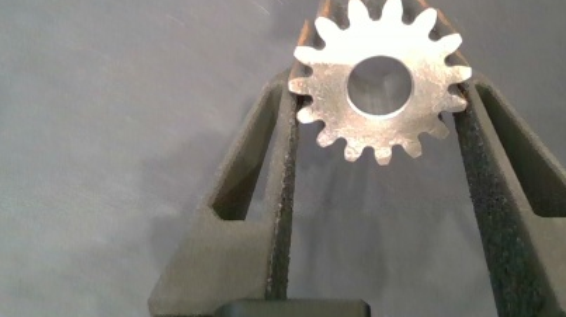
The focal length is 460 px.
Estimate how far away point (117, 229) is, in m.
0.228
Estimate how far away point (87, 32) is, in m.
0.204
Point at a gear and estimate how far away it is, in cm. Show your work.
Pixel: (361, 38)
Opposite edges: (335, 141), (426, 4)
Size in the image = √((426 − 335)² + (141 − 4)²) = 164 px
Real size ≈ 3.7 cm
Depth = focal length × real size ÷ size in the image = 460 × 3.7 ÷ 164 = 10.4 cm
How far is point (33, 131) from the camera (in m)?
0.218
